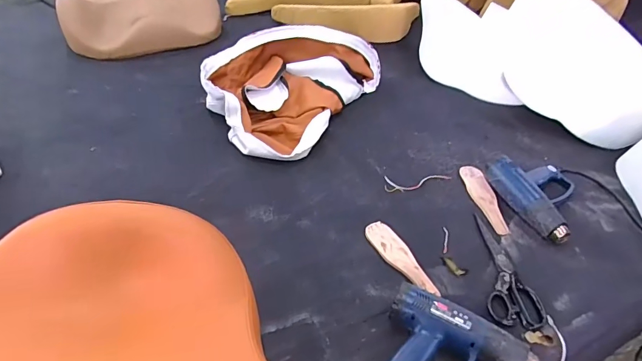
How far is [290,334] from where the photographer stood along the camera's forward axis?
71.8cm

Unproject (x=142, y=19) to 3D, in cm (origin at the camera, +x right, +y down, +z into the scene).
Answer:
(-67.6, -60.9, 153.9)

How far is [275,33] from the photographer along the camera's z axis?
1356 millimetres

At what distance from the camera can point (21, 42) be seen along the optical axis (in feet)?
5.22

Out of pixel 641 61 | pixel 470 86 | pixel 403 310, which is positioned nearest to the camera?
pixel 403 310

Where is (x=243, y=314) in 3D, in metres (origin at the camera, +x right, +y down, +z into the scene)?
(-0.113, 0.195, 0.589)

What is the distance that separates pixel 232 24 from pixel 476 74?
3.605ft

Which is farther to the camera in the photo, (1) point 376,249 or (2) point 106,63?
(2) point 106,63

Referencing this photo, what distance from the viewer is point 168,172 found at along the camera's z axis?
3.352ft

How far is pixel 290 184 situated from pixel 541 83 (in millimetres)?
874

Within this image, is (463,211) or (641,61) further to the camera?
(641,61)

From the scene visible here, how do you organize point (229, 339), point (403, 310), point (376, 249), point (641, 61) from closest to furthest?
point (229, 339)
point (403, 310)
point (376, 249)
point (641, 61)

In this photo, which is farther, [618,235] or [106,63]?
[106,63]

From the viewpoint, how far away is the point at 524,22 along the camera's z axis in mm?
1336

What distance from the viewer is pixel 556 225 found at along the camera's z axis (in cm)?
88.5

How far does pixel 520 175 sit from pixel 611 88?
471 mm

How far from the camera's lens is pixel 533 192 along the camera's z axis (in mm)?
950

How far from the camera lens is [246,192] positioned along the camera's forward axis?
978 millimetres

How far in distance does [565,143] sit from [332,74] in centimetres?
74.2

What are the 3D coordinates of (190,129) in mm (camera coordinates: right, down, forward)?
(-370, -145, 1152)

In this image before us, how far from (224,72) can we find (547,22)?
103.0cm

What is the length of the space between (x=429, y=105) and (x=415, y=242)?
0.63 metres

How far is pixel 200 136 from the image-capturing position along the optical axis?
1.13 meters
